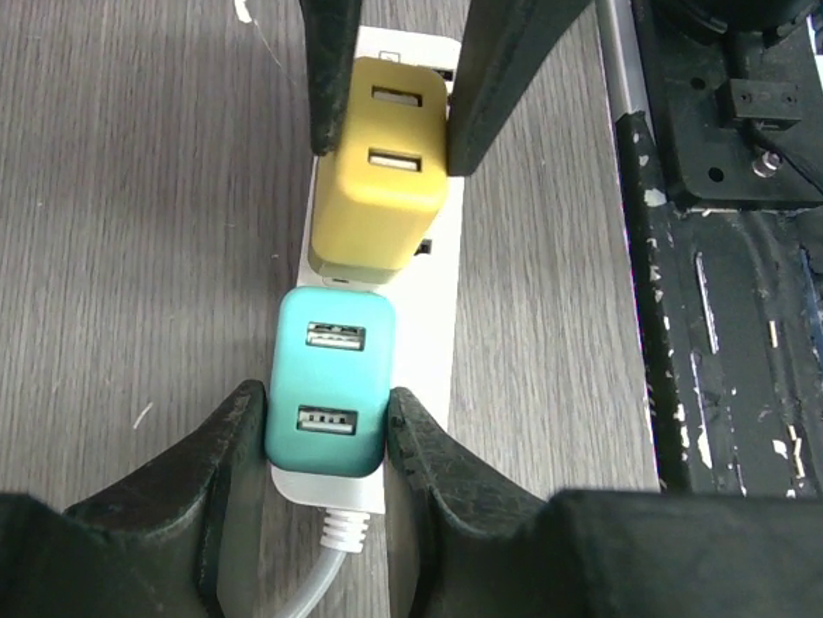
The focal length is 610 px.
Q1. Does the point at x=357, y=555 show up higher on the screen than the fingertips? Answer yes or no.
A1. No

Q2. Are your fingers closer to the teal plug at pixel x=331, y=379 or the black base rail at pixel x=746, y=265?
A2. The teal plug

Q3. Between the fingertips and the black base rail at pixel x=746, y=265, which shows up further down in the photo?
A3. The fingertips

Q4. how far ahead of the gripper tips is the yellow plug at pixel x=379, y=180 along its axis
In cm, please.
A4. ~2.7 centimeters

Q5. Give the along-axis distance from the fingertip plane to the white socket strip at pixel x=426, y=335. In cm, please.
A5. ~3.3 centimeters

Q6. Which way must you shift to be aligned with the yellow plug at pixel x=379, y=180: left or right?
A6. Right

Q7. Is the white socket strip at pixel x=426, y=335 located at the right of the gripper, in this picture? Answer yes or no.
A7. Yes

